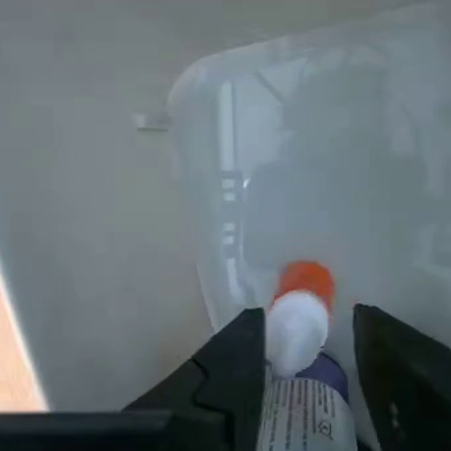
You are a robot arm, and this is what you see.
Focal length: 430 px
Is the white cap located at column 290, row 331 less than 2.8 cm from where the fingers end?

Yes

